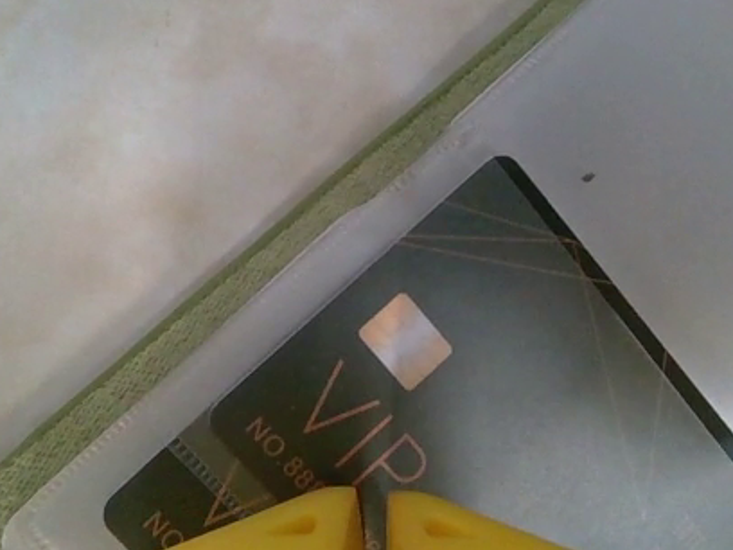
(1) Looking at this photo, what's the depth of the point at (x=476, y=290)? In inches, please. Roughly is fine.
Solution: Looks like 4 inches.
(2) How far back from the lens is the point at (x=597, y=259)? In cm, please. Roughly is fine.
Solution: The depth is 12 centimeters.
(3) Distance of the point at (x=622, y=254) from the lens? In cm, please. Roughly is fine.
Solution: The point at (x=622, y=254) sits about 12 centimeters away.
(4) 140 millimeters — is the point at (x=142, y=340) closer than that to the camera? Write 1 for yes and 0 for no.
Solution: 1
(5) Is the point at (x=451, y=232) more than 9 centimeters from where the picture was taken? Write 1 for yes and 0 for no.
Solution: 1
